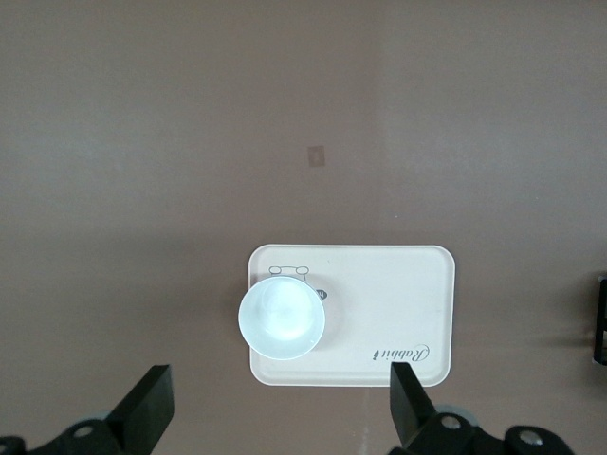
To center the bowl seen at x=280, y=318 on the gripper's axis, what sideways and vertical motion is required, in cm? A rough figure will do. 3 to the left / 10 down
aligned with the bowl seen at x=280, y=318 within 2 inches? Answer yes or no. No
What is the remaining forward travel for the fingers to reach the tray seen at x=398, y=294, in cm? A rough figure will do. 39
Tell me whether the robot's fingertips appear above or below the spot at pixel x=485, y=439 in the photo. Above
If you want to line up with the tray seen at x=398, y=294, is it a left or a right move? right
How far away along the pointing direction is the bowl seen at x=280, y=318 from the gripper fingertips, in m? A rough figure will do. 0.37
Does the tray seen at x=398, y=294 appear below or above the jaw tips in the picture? Above
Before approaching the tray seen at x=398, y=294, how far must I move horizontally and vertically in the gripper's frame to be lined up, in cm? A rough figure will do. 15 to the right / 7 down
